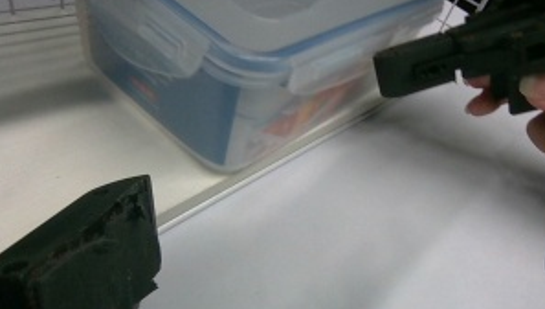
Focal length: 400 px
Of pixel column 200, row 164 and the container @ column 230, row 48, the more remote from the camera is pixel column 200, row 164.
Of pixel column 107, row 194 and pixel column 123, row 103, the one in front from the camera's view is pixel column 107, row 194.
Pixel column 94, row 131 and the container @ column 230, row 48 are 8.6 centimetres apart.
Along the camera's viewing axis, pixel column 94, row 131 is 20.0 centimetres out.
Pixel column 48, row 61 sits 22.8 centimetres from the camera.
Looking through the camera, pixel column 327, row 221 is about 20.5 centimetres away.
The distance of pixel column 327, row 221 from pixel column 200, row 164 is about 7.0 centimetres.
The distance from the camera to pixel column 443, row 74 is 20.2 centimetres.
